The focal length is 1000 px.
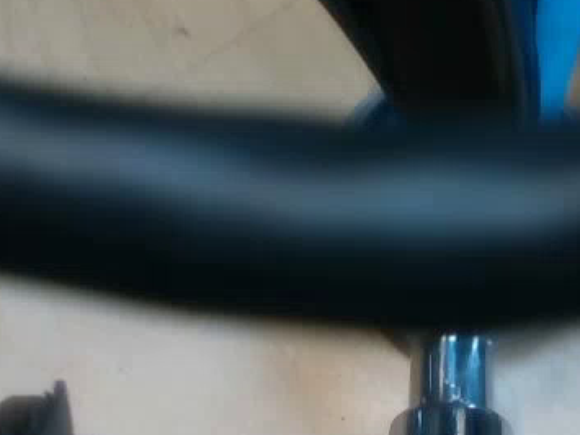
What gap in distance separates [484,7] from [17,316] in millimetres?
140

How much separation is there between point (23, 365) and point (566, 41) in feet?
0.461

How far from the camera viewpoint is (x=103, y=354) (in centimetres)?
23.6

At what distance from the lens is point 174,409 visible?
227mm

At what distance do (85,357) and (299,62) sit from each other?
105mm

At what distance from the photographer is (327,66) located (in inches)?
11.25

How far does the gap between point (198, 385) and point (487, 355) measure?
0.067 m

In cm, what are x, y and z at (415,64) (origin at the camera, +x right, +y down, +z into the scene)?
(2.2, -2.6, 17.1)

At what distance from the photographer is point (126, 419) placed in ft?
0.743

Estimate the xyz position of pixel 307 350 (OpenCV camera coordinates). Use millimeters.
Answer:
(4, 31, 234)

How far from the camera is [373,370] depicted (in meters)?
0.230

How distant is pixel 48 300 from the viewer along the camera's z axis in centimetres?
24.6

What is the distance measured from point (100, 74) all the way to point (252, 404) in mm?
112

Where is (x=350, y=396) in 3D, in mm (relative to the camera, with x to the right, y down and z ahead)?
(14, 41, 227)

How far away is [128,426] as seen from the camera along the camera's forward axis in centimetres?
22.6

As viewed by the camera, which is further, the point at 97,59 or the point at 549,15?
the point at 97,59

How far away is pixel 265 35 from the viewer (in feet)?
0.964

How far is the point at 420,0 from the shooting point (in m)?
0.160

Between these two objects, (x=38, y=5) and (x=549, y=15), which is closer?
(x=549, y=15)

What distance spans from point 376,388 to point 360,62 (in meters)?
0.102

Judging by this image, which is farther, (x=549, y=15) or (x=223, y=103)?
(x=223, y=103)
